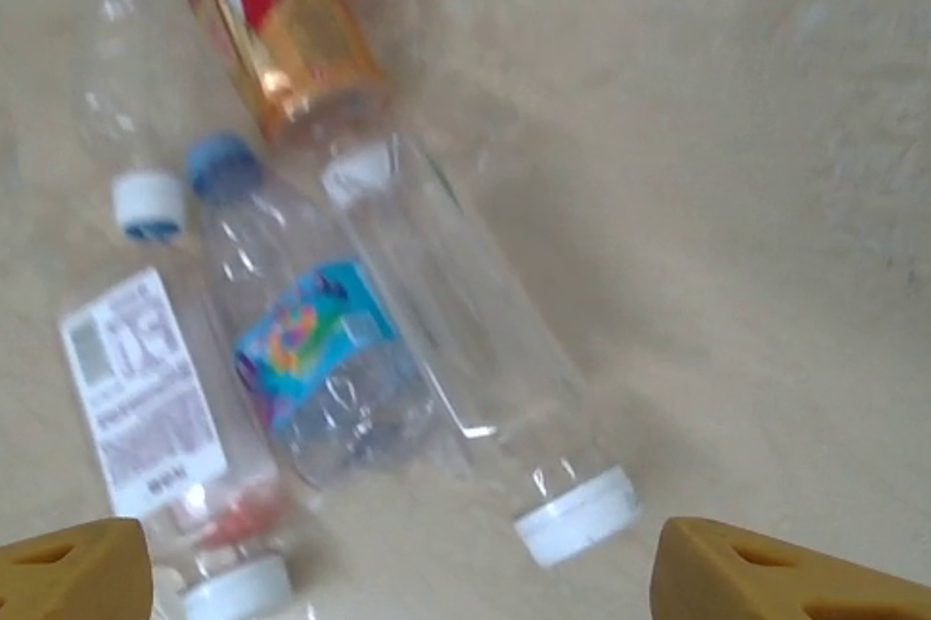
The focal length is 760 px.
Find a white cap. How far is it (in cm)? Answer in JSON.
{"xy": [598, 509], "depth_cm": 23.1}
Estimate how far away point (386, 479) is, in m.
0.306
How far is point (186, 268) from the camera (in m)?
0.326
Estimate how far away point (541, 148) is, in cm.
32.0
